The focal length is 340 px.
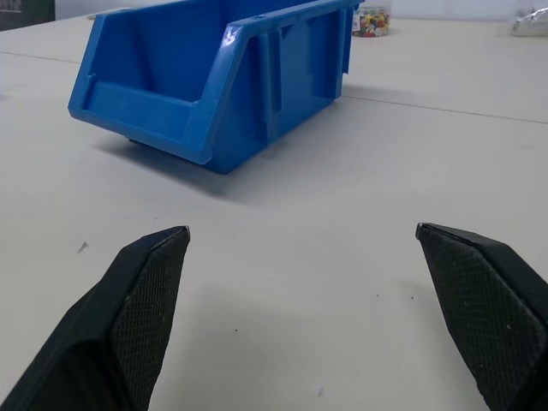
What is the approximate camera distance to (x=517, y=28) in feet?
1.488

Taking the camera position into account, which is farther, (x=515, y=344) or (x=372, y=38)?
(x=372, y=38)

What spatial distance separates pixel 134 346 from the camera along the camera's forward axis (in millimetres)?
64

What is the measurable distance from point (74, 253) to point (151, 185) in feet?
0.192

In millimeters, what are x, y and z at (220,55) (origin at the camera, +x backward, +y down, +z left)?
(-162, -75, 24)

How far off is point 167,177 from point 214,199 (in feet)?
0.131

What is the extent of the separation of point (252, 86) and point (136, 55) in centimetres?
9.4

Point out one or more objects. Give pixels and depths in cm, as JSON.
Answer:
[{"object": "bin", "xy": [213, 94], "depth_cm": 16.0}]

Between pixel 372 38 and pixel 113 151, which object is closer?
pixel 113 151

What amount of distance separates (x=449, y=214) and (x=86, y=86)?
0.721 feet

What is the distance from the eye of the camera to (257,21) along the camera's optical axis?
168mm

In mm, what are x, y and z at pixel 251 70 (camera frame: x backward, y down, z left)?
(-181, -75, 10)

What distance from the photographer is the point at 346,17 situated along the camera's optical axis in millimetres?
247

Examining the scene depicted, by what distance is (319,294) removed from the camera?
12.4 cm

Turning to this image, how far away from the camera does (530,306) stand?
60 mm

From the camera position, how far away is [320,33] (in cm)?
22.9

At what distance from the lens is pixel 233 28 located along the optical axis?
6.35 inches

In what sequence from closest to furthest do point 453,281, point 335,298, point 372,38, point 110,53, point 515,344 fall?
point 515,344
point 453,281
point 335,298
point 110,53
point 372,38
